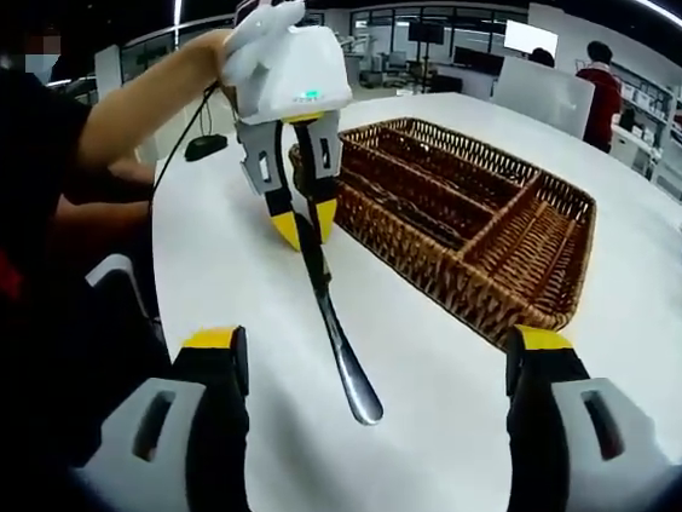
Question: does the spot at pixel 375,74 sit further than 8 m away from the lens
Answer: no

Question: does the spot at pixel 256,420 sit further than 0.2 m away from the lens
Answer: no

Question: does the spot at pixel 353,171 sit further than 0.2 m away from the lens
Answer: yes

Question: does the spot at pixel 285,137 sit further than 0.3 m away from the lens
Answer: yes

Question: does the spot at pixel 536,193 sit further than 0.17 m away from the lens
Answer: yes

